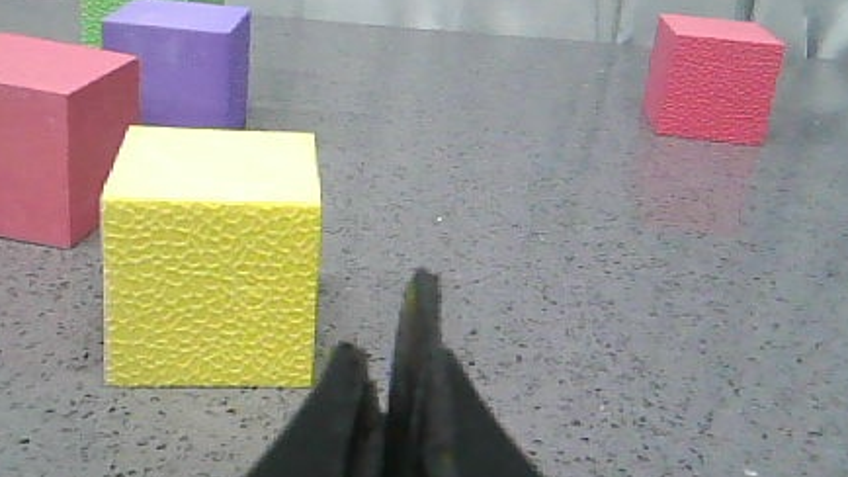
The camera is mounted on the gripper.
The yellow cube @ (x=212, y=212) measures 5.9 cm across.
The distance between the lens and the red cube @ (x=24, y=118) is 34.1 cm.
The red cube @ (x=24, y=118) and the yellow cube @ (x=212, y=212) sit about 11.8 cm from each other.
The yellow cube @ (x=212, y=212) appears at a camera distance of 26.3 cm.
